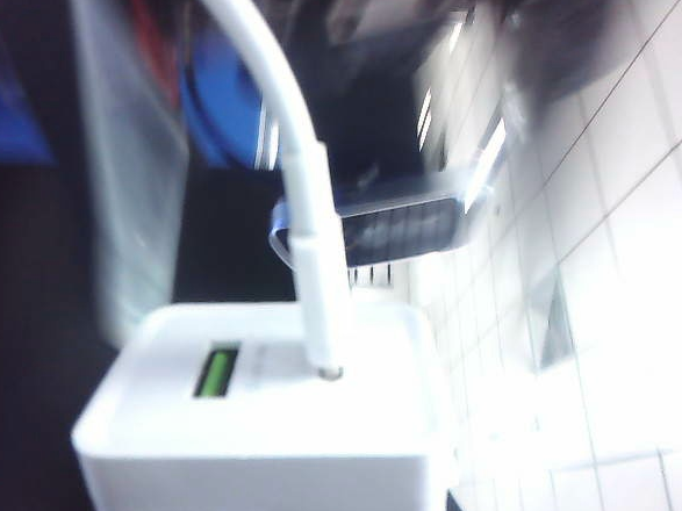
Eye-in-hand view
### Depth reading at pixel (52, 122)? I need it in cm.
10.8

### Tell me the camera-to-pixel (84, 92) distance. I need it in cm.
10.9

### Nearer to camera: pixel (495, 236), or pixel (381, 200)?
pixel (381, 200)

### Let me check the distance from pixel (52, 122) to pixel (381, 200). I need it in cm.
10.7

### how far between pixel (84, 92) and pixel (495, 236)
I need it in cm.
232.7

